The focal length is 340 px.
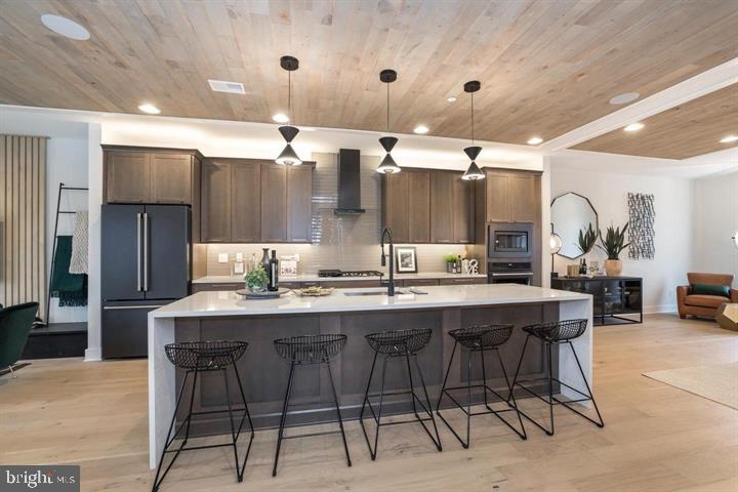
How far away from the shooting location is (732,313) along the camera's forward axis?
5.50 metres

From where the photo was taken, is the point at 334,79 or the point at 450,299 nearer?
the point at 450,299

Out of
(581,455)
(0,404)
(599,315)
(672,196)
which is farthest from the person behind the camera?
(672,196)

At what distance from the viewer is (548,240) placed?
219 inches

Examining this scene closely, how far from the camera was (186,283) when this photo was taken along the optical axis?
411 cm

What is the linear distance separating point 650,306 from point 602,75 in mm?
6070

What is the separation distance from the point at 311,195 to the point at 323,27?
8.69 feet

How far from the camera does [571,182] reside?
6562 mm

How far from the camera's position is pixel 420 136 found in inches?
188

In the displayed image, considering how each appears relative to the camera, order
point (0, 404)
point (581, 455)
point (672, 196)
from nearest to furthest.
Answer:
point (581, 455) → point (0, 404) → point (672, 196)

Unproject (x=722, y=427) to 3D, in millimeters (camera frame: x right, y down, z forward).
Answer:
(2676, 1379, 2594)

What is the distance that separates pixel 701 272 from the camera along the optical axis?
7.15m

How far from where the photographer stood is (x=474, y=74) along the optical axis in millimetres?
3068

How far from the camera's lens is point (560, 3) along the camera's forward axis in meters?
2.17

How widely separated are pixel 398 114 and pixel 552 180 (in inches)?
159

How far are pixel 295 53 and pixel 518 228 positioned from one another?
4053 mm

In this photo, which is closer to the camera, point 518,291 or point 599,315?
point 518,291

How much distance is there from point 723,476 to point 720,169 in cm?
705

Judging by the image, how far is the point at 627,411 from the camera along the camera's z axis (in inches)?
112

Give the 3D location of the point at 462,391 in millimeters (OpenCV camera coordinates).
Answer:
(789, 1220, 2879)

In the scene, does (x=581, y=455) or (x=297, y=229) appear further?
(x=297, y=229)

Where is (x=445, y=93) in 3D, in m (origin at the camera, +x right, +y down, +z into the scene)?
(0.77, -1.54, 3.46)

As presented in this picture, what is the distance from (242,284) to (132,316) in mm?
1256
